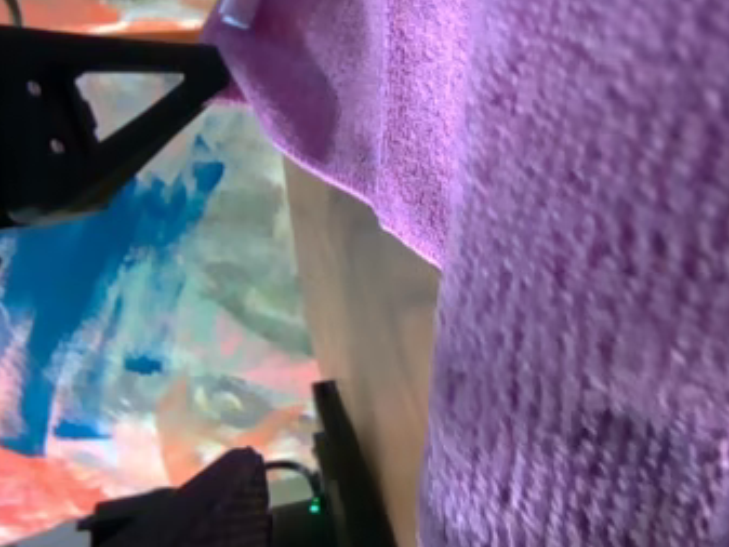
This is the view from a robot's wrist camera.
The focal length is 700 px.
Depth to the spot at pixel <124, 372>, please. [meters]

Approx. 1.368 meters.

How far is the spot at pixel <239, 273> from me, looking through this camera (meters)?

Approx. 1.336 meters.

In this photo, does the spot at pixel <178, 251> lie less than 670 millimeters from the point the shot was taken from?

No.

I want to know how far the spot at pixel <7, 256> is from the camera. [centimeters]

Approx. 125.8 centimeters.

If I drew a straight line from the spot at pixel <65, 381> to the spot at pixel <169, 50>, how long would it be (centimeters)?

Approx. 121.3 centimeters.

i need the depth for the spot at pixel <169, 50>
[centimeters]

Approx. 26.5 centimeters.

